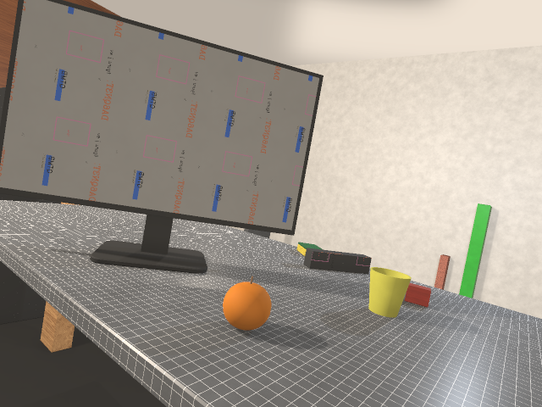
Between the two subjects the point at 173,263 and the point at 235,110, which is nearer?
the point at 173,263

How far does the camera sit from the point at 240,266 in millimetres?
788

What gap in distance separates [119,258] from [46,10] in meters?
0.480

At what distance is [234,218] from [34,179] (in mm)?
395

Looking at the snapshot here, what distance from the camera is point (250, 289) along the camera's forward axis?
1.450ft

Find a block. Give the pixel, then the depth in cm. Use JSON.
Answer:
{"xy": [417, 295], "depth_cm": 73.5}

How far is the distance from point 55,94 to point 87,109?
0.197ft

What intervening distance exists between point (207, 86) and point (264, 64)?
137mm

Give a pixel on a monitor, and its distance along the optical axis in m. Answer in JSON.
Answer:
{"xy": [152, 128], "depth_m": 0.698}

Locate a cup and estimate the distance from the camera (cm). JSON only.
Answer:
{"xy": [387, 291], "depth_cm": 60.7}

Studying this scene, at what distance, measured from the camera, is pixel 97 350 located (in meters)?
1.885

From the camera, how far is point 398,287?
603 millimetres

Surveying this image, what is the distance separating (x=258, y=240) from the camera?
3.997ft

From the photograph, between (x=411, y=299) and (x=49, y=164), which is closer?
(x=49, y=164)

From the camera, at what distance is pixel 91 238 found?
2.625 ft

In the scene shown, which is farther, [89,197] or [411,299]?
[411,299]

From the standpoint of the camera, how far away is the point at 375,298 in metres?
0.622

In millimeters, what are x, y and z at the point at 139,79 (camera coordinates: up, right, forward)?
(250, -265, 683)

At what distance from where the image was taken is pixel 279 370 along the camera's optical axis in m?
0.367

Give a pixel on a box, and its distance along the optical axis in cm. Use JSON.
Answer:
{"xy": [337, 261], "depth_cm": 92.9}

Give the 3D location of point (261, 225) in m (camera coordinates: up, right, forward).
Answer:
(-0.049, -0.022, 0.778)
